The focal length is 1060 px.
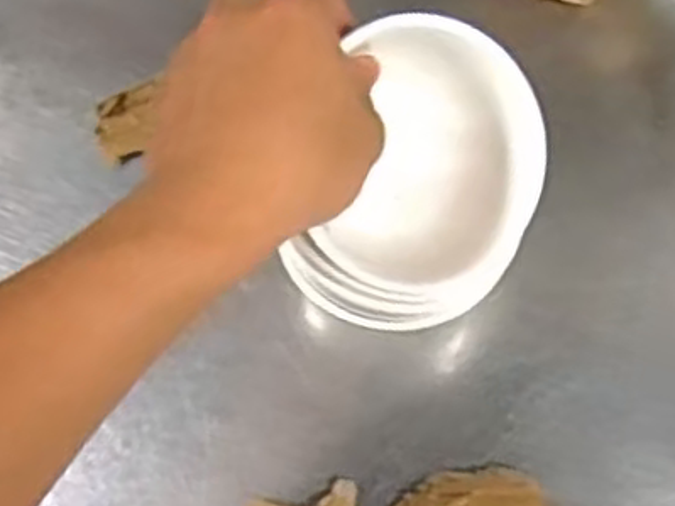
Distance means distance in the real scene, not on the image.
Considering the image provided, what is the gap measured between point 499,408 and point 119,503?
18.8cm

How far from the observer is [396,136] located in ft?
1.520

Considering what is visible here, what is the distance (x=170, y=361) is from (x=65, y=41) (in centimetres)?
19.9

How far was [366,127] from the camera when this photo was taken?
391 millimetres

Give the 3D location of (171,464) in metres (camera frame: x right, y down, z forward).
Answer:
(-0.080, 0.101, 0.523)

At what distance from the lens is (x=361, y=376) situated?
0.526 metres

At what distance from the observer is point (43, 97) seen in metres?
0.586

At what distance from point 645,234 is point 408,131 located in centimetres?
15.2

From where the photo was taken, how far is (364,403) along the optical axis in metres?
0.522

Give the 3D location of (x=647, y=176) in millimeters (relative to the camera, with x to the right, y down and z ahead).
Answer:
(163, -41, 550)

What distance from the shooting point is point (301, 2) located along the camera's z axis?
0.390 metres

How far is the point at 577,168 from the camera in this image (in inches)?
22.08

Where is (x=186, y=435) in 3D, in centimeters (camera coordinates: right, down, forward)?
(-7.3, 8.8, 52.7)

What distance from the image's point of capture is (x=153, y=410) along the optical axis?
529mm

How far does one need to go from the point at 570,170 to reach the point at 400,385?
0.148 meters

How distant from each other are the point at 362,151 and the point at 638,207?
211 millimetres

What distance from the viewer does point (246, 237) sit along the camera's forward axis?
0.344 meters
